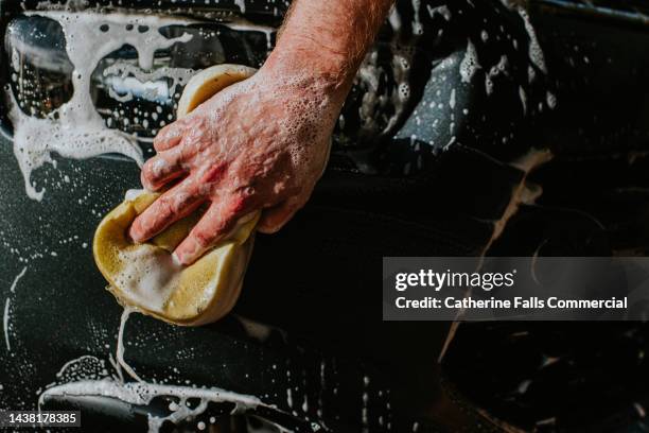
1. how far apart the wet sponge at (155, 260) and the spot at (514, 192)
Roughly 0.286 m
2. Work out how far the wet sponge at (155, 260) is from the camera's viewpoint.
Roughly 0.851 m
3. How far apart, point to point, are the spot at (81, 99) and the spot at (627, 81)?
Roughly 0.454 m
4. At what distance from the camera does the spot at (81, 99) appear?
Roughly 0.924 m
